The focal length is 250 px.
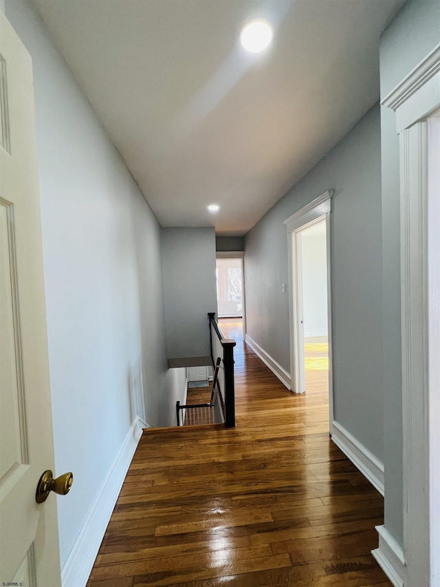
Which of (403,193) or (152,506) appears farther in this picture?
(152,506)

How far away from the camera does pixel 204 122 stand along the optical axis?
172cm

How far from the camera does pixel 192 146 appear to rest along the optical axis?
6.73 feet

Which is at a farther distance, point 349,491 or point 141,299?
point 141,299

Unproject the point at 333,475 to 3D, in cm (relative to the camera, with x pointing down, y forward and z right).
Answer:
(130, 181, 81)

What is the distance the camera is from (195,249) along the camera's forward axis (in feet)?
16.9

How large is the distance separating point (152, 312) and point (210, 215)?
6.21 ft

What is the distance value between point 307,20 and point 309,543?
247cm

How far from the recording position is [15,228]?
58 centimetres

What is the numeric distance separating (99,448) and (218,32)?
7.03ft

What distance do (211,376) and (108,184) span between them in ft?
19.3

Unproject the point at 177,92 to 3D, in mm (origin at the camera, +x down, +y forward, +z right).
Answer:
(-1144, 1448, -245)

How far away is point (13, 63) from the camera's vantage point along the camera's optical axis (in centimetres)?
60

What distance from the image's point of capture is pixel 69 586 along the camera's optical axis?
3.44 feet

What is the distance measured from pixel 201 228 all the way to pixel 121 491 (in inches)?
171

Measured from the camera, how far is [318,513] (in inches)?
59.6

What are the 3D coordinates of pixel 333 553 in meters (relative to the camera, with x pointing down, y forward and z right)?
(1.32, 1.29, 0.58)

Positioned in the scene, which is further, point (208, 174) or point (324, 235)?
point (324, 235)

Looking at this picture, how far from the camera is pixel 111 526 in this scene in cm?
144

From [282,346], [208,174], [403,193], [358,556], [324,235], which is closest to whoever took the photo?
[403,193]

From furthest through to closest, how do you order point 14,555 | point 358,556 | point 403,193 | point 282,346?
1. point 282,346
2. point 358,556
3. point 403,193
4. point 14,555

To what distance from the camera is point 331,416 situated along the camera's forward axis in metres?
2.29

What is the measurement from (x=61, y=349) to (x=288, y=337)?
2.86 metres
